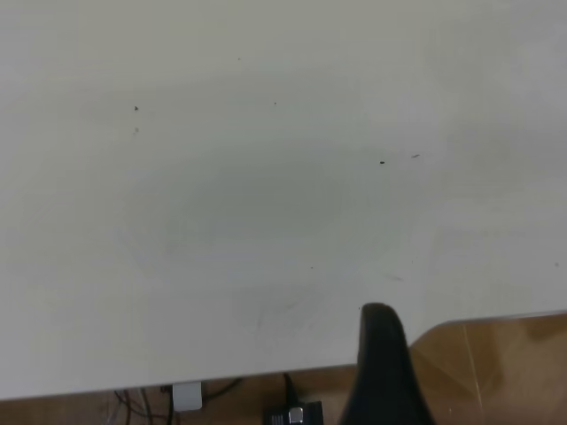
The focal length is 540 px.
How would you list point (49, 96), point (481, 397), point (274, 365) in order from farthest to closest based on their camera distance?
1. point (481, 397)
2. point (49, 96)
3. point (274, 365)

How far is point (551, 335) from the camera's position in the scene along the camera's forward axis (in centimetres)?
128.3

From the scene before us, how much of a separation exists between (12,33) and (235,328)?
33.1 centimetres

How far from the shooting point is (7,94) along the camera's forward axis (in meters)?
0.47

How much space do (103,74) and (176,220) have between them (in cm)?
15.1

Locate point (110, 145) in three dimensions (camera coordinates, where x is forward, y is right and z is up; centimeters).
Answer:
(45.1, -14.8, 6.1)

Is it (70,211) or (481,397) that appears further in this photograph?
(481,397)

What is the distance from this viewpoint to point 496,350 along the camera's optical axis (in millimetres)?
1270

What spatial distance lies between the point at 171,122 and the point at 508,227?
287 mm

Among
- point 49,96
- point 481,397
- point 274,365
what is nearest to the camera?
point 274,365

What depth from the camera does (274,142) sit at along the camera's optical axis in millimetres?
454

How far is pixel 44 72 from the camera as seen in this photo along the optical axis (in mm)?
473

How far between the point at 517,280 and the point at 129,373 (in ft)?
0.97

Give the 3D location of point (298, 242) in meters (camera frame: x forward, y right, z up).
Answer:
(0.426, 0.007, -0.018)

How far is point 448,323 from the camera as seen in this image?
40.9cm

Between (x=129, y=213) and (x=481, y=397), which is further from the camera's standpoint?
(x=481, y=397)

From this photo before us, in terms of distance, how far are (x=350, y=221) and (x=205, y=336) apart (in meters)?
0.14

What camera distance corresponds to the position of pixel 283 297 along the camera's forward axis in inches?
16.20

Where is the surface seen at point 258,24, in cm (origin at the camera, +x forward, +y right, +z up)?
(49.2, -2.8, 17.6)

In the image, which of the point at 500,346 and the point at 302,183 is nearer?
the point at 302,183

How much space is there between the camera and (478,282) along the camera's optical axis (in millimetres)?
417

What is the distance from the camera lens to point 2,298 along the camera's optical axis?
1.344 ft

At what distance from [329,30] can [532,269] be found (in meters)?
0.27
